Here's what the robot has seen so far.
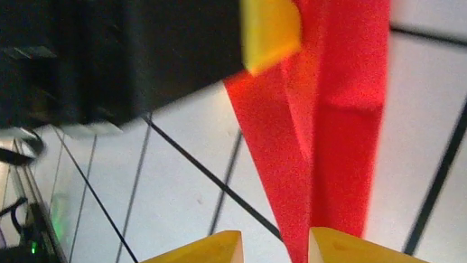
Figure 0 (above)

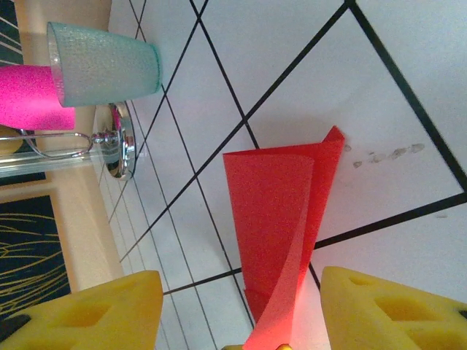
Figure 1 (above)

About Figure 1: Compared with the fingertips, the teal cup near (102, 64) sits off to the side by 12 cm to the left.
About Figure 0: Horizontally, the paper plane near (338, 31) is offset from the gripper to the right.
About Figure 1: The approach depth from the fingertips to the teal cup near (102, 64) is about 22 cm.
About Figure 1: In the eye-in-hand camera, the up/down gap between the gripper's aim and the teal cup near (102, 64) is 5 cm up.
